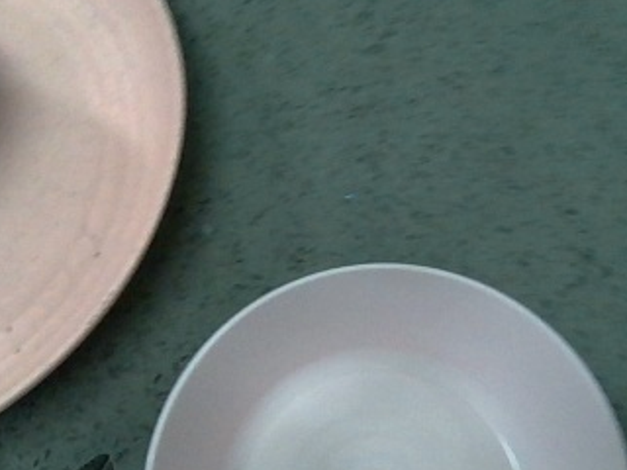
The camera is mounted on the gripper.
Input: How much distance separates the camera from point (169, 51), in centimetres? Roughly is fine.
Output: 26
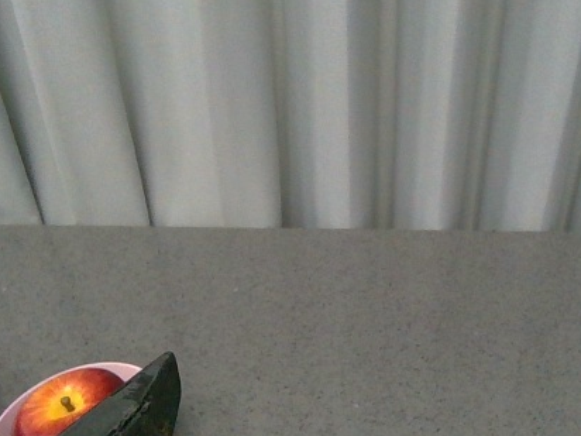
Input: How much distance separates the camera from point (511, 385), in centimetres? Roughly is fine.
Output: 47
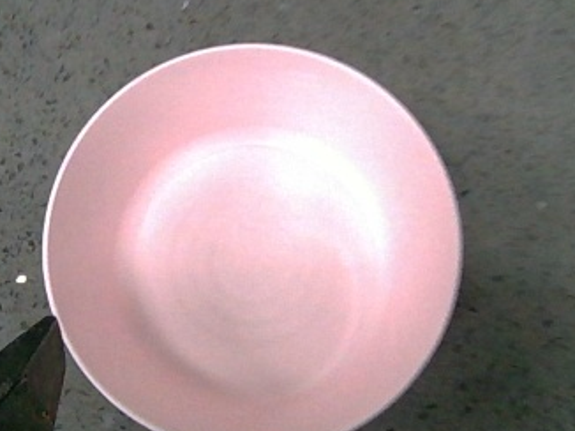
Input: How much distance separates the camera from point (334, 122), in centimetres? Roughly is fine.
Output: 23
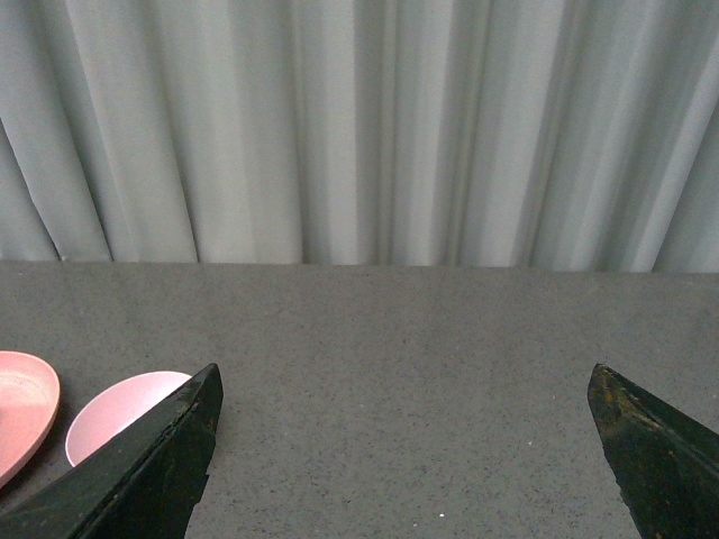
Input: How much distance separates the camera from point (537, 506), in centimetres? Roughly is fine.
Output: 38
